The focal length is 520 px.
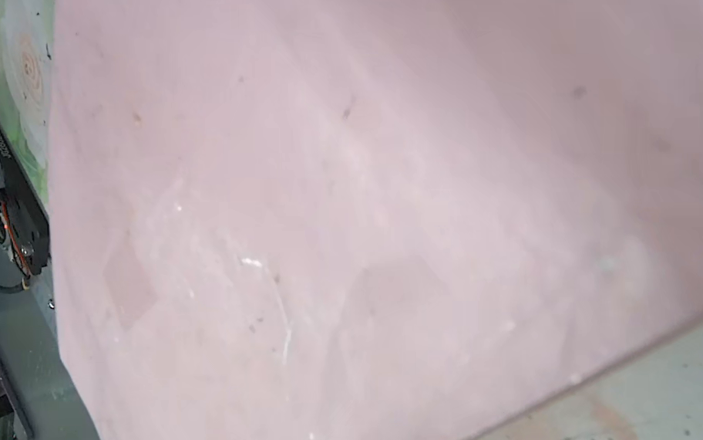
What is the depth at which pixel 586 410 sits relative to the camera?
14.4cm

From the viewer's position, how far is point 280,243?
9.0 centimetres

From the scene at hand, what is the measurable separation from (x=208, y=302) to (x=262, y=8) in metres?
0.059

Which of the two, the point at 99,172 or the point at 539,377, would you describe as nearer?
the point at 539,377

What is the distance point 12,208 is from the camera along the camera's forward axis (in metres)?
0.445

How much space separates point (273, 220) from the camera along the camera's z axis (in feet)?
0.296

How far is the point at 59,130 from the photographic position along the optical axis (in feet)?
0.491

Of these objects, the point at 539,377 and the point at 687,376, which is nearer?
the point at 539,377

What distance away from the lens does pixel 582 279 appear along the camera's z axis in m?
0.057

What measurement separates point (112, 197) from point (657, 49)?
0.123 m

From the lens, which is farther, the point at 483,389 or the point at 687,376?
the point at 687,376

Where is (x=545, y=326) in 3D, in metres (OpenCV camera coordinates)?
(0.022, 0.012, 0.060)

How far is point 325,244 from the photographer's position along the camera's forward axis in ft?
0.270

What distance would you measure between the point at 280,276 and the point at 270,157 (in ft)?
0.066

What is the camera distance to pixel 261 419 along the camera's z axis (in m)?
0.106

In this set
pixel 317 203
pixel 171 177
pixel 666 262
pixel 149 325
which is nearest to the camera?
pixel 666 262

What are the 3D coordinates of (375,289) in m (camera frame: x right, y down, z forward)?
(0.003, 0.010, 0.077)

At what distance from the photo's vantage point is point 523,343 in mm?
63

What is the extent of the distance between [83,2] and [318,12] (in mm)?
77

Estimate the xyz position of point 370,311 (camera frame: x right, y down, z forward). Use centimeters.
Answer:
(0.3, 1.4, 7.9)

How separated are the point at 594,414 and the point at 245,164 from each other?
11.6 cm

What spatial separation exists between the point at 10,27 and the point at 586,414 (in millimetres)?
429

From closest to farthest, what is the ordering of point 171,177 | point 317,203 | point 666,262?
point 666,262 < point 317,203 < point 171,177
